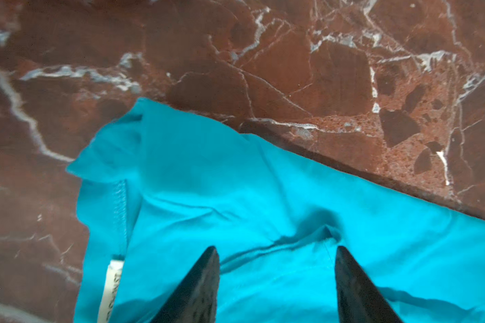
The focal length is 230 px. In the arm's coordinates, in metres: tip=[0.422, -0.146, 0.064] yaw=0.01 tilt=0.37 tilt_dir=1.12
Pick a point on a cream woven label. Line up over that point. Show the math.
Cream woven label: pixel (114, 271)
Going straight down, the gripper lands at: (262, 214)
Gap right in the picture ≈ -0.085 m
Gap up in the picture ≈ -0.032 m
Picture right, in the arm's axes = (cos(yaw), sin(yaw)) = (cos(0.01), sin(0.01)) = (1.000, 0.010)
Picture up, in the arm's axes = (-sin(yaw), cos(yaw)) = (-0.010, 1.000)
Move = gap right × picture right + gap up × picture up = -0.085 × (1.000, 0.010) + (-0.032) × (-0.010, 1.000) = (-0.085, -0.033) m
Goal = tip + move = (0.422, -0.146) + (-0.085, -0.033) = (0.337, -0.179) m
Distance to move = √((-0.085)² + (-0.033)²) = 0.091 m
Lined up before the move (within 0.02 m)? 0.091 ≥ 0.02, so no
